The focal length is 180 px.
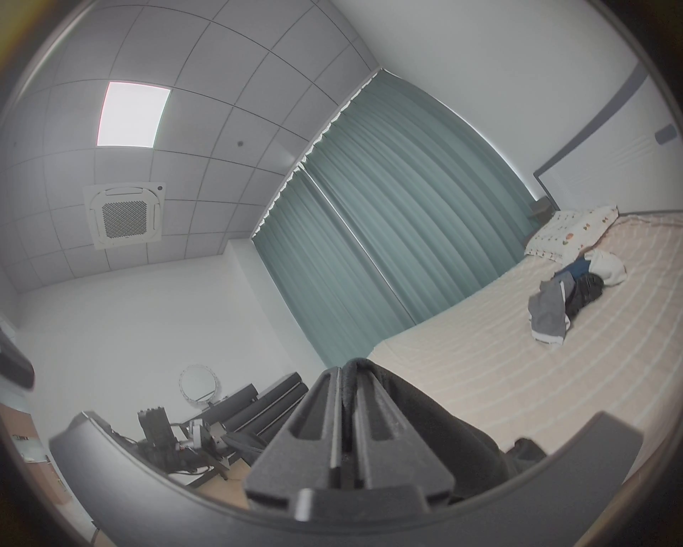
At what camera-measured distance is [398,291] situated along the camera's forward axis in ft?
6.481

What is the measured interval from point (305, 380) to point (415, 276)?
207.9 centimetres

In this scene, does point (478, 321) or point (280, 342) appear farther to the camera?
point (280, 342)

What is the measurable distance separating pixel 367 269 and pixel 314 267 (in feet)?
2.576

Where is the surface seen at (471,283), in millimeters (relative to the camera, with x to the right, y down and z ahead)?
(1269, 90, 1558)

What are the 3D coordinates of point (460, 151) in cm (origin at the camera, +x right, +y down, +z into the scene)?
(115.6, -117.3, 137.4)

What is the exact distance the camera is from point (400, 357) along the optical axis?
1174mm

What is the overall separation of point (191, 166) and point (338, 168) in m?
1.687

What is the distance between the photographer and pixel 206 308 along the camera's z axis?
238.3 centimetres

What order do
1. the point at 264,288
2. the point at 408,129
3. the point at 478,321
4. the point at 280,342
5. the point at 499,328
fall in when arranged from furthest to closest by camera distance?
the point at 264,288 → the point at 280,342 → the point at 408,129 → the point at 478,321 → the point at 499,328

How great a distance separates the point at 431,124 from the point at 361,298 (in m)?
2.103

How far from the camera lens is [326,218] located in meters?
2.300

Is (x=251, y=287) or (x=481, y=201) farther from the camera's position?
(x=251, y=287)

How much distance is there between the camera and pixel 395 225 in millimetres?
1863

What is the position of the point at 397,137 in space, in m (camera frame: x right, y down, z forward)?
(0.615, -1.461, 1.646)

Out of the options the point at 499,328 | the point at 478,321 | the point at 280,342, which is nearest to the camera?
the point at 499,328

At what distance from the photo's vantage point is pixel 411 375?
0.848 m

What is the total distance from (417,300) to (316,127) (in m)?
2.466

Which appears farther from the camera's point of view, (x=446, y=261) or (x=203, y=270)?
(x=203, y=270)

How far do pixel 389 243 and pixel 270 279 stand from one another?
2098 millimetres

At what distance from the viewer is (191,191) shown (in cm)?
169.6

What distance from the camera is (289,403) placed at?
6.817 feet

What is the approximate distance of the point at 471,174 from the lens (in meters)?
1.373
